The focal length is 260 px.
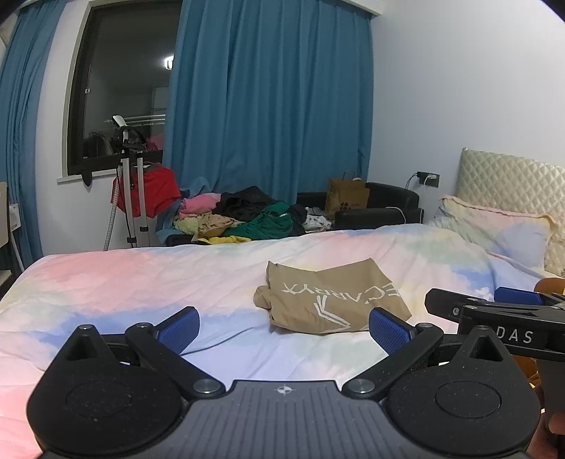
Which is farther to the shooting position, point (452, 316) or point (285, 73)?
point (285, 73)

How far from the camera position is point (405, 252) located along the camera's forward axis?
78.3cm

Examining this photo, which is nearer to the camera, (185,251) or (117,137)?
(185,251)

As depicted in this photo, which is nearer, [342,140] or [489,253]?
[489,253]

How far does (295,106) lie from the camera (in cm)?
170.6

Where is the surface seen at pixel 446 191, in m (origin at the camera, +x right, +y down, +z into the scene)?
(1.010, -0.324, 1.371)

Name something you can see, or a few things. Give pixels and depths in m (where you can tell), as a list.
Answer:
- brown paper bag (346,198): 1.771 m
- black sofa (381,208)
- long blue curtains (272,99): 1.655 m
- cream quilted headboard (512,180)
- pastel pillow (494,233): 0.862 m

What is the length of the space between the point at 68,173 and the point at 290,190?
5.522 ft

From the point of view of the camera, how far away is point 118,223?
1.52 m

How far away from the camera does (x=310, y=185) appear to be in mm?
1966

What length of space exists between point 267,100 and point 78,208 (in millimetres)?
1550

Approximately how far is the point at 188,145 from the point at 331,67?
4.142 feet

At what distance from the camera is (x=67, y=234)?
1.41 metres

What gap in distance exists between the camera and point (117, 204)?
1.19 meters

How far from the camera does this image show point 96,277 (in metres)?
0.53

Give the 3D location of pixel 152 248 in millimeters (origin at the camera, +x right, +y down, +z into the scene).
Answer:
(-399, 14, 724)

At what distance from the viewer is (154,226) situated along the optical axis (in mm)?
1475

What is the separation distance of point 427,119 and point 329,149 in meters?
0.78
